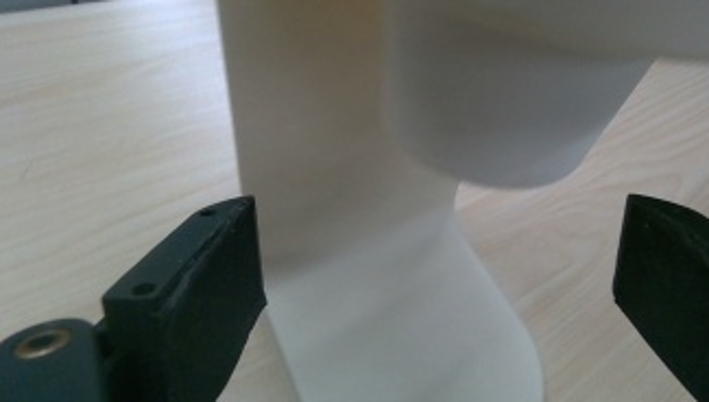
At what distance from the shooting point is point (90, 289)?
22.1 cm

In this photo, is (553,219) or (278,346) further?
(553,219)

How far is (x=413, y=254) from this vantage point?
24.7 cm

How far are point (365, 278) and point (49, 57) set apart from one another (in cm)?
29.6

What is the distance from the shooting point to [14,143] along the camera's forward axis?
289 millimetres

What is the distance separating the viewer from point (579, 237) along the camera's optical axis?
27.6cm

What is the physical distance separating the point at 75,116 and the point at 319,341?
222mm

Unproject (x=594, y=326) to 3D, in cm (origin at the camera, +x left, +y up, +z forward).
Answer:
(-12.2, -6.4, 23.1)

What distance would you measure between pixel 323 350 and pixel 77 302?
109mm

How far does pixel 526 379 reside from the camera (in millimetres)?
202

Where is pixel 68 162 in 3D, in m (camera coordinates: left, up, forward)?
(0.161, 0.022, 0.280)

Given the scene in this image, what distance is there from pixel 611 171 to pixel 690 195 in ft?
0.178

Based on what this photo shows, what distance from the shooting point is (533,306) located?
23.5 cm

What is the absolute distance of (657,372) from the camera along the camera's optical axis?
0.215 m

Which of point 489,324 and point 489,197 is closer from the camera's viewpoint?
point 489,324

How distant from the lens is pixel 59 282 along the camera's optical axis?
0.222m

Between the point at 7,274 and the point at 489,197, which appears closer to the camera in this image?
the point at 7,274

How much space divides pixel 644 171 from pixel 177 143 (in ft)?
1.049

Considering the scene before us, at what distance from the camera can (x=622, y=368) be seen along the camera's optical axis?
0.707ft

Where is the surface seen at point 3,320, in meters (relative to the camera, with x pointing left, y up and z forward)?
(0.144, -0.049, 0.208)

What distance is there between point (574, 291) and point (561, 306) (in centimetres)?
1.5
